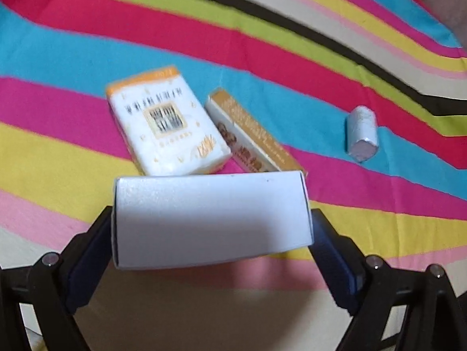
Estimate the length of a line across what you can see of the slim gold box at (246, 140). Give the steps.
Actual size ≈ 2.7 cm
Endpoints: (232, 155), (261, 126)
Apparent size = √((261 − 232)² + (155 − 126)²) = 41 px
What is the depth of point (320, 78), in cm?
24.8
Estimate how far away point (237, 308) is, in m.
0.122
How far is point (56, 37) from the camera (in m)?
0.174
